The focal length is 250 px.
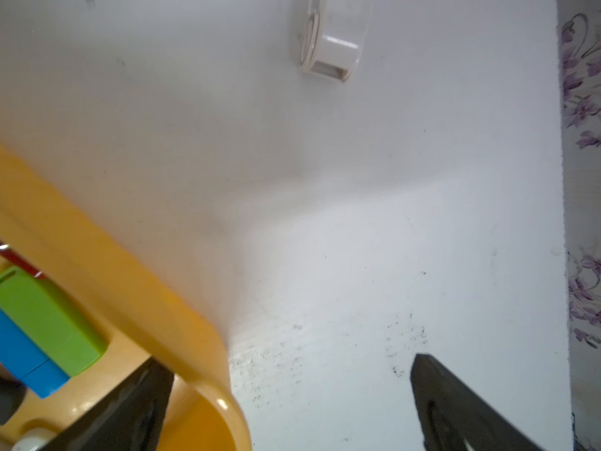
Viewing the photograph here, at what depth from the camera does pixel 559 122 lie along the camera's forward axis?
214mm

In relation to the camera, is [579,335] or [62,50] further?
[579,335]

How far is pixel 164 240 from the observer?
5.37 inches

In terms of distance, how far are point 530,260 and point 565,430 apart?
0.19 meters

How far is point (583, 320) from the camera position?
0.25 meters

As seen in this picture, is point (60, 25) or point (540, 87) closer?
point (60, 25)

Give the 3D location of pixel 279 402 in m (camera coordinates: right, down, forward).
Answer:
(-0.015, 0.112, 0.171)

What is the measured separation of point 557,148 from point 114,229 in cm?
32.3

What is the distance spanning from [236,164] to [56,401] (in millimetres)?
157

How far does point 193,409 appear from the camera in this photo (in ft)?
0.50

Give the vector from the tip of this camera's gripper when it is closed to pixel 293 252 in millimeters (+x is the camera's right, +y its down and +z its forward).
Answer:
(1, -35, 65)

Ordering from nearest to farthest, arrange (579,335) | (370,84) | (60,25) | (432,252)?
(60,25)
(370,84)
(432,252)
(579,335)

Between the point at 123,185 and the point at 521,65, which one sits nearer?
the point at 123,185

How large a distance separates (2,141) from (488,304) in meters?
0.33

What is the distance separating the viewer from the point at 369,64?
0.16m

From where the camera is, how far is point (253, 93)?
0.461ft

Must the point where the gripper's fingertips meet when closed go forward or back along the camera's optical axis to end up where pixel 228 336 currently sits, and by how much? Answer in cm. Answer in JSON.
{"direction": "forward", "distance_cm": 6.0}

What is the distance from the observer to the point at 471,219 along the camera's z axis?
0.20 m

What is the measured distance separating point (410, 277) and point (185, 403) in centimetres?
16.9

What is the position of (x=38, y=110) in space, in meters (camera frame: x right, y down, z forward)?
(-0.125, -0.051, 0.112)

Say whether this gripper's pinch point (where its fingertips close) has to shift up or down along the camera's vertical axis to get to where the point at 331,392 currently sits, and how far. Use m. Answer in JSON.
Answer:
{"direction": "down", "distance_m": 0.061}

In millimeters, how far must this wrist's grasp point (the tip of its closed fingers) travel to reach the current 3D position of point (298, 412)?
109

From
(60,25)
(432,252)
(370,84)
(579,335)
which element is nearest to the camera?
(60,25)

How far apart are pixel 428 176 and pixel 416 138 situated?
0.03 metres

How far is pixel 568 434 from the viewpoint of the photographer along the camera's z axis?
275mm

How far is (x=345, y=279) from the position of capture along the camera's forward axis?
174 mm

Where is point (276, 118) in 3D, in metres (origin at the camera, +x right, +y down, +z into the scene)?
(-0.014, -0.058, 0.146)
